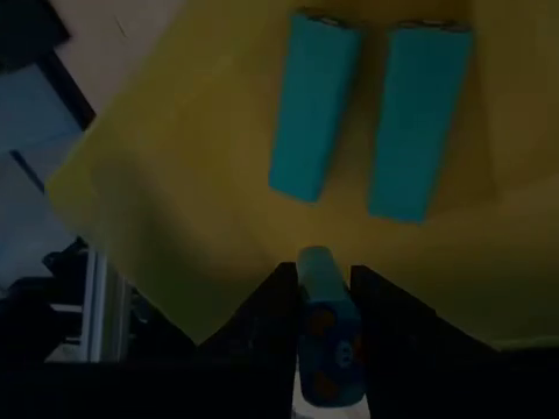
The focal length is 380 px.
Nearer to camera: the spot at column 119, row 352, or the spot at column 473, row 254?
1) the spot at column 473, row 254 2) the spot at column 119, row 352
Answer: 1
closer one? the spot at column 338, row 299 / the spot at column 536, row 119
1) the spot at column 338, row 299 2) the spot at column 536, row 119
Answer: 1
Camera-wise, the spot at column 518, row 154 or the spot at column 8, row 178, which is closer?
1) the spot at column 518, row 154 2) the spot at column 8, row 178
Answer: 1
